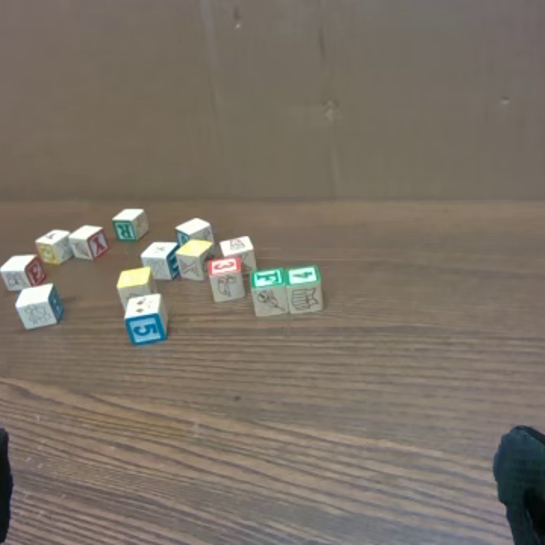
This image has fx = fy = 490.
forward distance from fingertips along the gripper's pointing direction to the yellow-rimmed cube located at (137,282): 34.4 cm.
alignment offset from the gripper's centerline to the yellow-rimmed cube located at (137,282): Left by 12.3 cm, down by 13.1 cm.
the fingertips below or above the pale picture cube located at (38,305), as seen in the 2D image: Below.
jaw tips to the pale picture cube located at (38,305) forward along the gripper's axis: 33.2 cm.
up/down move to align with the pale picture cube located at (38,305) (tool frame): Down by 14.9 cm.
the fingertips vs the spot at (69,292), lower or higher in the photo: Lower.
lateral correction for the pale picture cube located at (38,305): Left.
